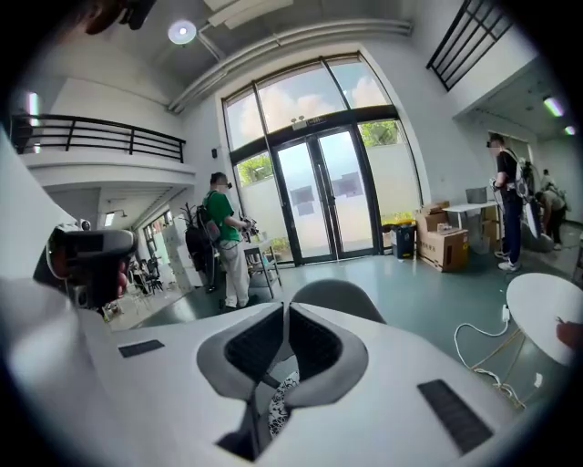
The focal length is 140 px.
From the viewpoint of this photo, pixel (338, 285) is 45 cm away.
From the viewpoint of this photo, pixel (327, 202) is 229 cm away.
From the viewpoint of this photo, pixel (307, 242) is 254 cm away.
